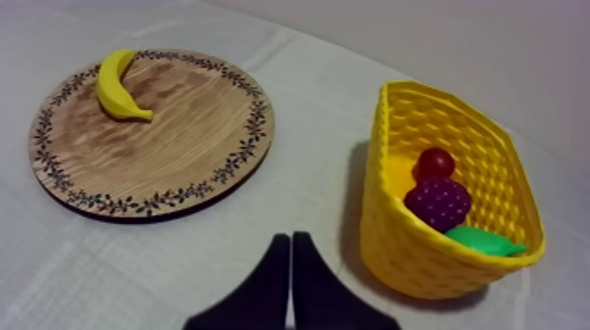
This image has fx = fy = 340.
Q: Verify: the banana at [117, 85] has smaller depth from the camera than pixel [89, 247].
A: No.
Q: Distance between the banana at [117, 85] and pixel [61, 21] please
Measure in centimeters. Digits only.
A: 34.3
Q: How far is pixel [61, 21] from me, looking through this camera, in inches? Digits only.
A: 19.7
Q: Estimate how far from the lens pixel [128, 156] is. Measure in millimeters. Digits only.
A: 327
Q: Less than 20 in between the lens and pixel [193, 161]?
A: Yes.
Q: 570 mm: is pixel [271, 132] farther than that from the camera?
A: No.
